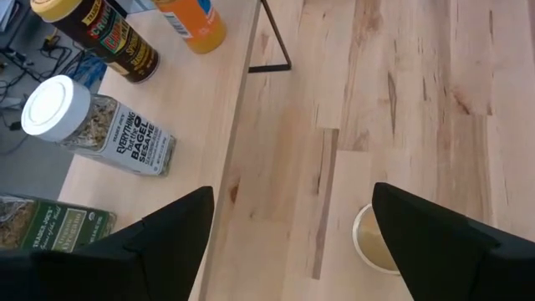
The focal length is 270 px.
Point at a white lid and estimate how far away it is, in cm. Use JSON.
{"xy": [56, 107], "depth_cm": 17.1}
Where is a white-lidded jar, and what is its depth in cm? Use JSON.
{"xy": [78, 119], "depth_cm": 17.6}
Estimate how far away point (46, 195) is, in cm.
152.7
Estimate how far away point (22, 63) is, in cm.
209.5
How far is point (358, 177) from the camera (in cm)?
34.7
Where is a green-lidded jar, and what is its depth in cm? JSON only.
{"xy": [43, 224], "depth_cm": 20.0}
